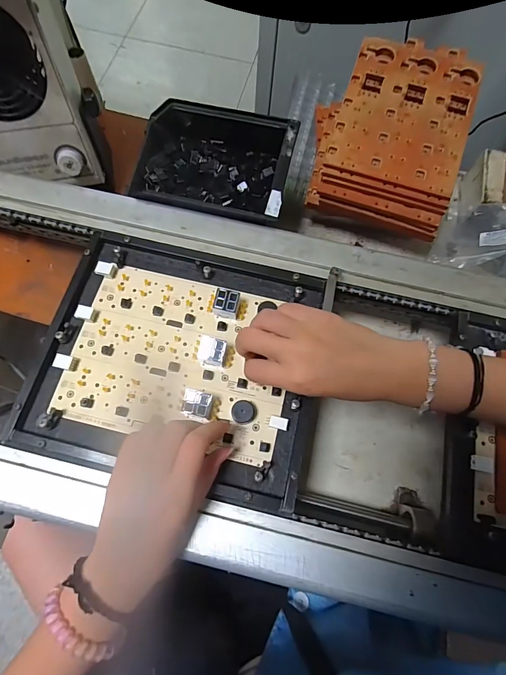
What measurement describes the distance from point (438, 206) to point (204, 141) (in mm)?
299

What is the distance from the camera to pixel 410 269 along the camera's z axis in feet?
1.241

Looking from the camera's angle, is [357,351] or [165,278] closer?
[357,351]

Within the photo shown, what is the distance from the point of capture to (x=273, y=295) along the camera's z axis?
38.6 centimetres

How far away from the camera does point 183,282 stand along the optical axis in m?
0.388

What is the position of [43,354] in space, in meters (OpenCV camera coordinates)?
(-0.205, 0.017, 0.349)

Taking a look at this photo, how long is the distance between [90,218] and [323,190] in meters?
0.275

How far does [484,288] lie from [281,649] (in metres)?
0.443

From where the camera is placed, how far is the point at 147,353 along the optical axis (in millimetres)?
359

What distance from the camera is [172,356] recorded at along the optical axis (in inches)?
14.18

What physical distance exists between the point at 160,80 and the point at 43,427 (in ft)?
5.081

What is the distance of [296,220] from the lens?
0.525 meters

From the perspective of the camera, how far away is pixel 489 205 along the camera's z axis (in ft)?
1.556

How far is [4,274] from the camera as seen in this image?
48.9 cm

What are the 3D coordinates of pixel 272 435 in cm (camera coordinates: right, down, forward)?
(1.8, 9.2, 33.8)

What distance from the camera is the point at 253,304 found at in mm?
381

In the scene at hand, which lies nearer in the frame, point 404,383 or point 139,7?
point 404,383

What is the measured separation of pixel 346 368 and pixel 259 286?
0.508 ft

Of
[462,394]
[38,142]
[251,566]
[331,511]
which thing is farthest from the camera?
[38,142]

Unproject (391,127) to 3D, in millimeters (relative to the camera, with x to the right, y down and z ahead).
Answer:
(163, -247, 421)

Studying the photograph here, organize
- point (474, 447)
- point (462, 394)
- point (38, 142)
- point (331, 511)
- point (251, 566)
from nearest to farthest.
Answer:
point (462, 394) < point (251, 566) < point (474, 447) < point (331, 511) < point (38, 142)

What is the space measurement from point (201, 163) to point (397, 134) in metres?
0.238

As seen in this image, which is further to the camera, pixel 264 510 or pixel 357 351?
pixel 264 510
